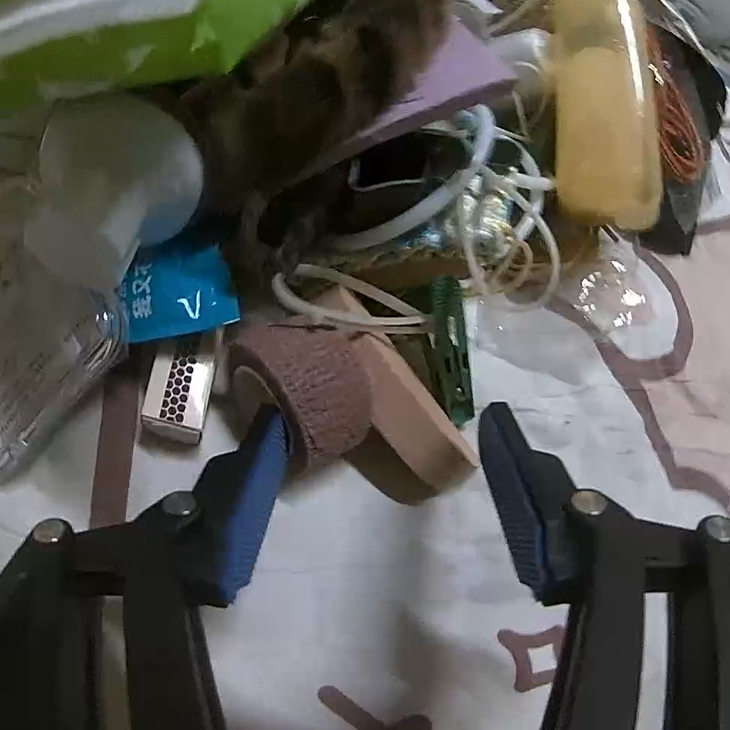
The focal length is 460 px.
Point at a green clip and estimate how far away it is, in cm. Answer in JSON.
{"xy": [444, 350], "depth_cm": 15.5}
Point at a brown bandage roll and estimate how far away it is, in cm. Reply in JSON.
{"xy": [307, 371], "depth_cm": 12.3}
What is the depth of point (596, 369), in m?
0.188
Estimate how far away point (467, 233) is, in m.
0.144
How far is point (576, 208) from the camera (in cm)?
18.9
